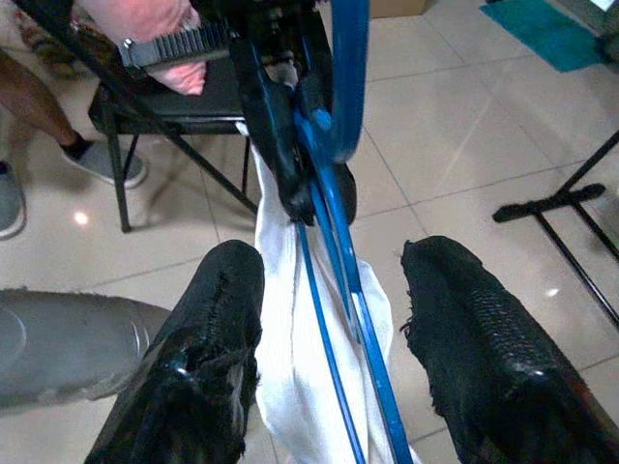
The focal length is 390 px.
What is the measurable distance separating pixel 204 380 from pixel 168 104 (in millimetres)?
817

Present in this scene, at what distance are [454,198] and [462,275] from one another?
1.062 metres

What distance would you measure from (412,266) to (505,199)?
1.105 metres

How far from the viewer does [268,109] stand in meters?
0.142

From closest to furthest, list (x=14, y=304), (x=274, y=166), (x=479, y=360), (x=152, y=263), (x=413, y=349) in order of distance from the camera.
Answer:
1. (x=479, y=360)
2. (x=413, y=349)
3. (x=274, y=166)
4. (x=14, y=304)
5. (x=152, y=263)

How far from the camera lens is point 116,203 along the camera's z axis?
3.565 feet

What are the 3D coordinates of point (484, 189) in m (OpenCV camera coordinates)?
(0.487, -0.103, 1.086)

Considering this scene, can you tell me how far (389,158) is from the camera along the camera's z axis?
1.143 metres

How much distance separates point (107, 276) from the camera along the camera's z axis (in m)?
0.963

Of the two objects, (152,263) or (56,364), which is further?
(152,263)

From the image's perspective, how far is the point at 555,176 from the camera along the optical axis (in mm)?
1114

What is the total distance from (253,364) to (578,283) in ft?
3.670

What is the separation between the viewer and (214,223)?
105.2cm

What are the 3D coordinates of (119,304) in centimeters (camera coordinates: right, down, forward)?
(-17.7, 7.3, 35.8)

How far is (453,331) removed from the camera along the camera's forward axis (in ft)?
0.232

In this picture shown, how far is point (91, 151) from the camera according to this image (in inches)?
45.22

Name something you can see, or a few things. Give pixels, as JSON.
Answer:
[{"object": "hanger", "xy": [340, 251]}]

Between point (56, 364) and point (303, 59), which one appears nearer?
point (303, 59)
